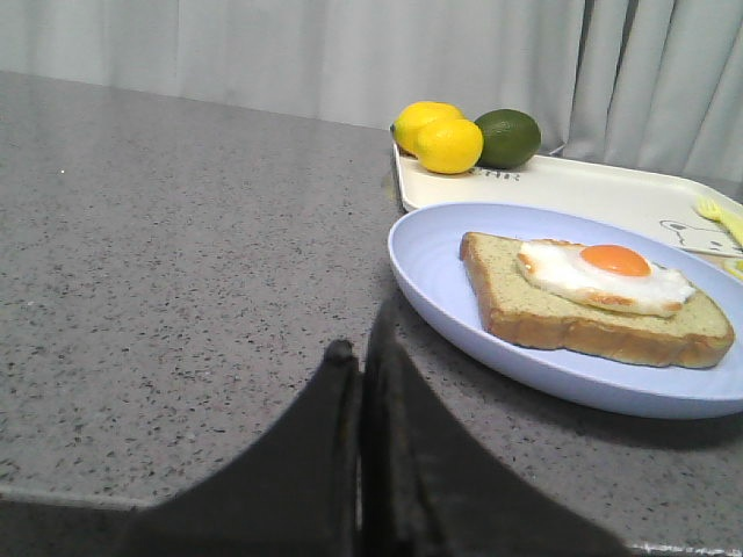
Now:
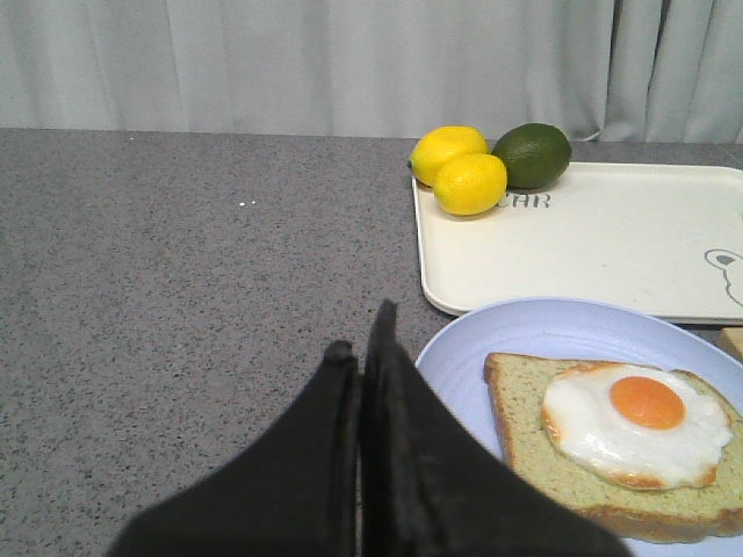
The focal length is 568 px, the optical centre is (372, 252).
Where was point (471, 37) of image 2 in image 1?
[455, 41]
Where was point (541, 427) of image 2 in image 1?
[516, 271]
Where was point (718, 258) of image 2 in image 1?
[671, 225]
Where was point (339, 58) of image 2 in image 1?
[333, 45]
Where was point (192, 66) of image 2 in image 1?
[193, 32]
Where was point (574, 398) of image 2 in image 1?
[548, 251]
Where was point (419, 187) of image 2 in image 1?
[401, 153]
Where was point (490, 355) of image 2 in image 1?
[467, 233]
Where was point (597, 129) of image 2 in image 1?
[561, 142]
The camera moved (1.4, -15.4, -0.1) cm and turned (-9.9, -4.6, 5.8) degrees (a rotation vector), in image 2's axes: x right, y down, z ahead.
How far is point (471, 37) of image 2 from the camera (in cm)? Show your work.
Match in image 1: (455, 41)
Lens distortion: small
Without the rotation = (455, 41) rotated by (9.9, 4.6, -5.8) degrees = (482, -95)
Shift in y = -95 - 37 = -132 px
Pixels from centre = -95 - 252 = -347 px
Depth = (focal length * move down - pixels from centre * move ahead) / shift = (568 * (-15.4) - (-347) * (-0.1)) / (-132) = (-8747.2 - 34.7) / (-132) = -8781.9 / (-132) = 66.5 cm
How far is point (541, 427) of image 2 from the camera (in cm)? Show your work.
Match in image 1: (516, 271)
Lens distortion: small
Without the rotation = (516, 271) rotated by (9.9, 4.6, -5.8) degrees = (564, 154)
Shift in y = 154 - 427 = -273 px
Pixels from centre = 154 - 252 = -98 px
Depth = (focal length * move down - pixels from centre * move ahead) / shift = (568 * (-15.4) - (-98) * (-0.1)) / (-273) = (-8747.2 - 9.8) / (-273) = -8757 / (-273) = 32.1 cm
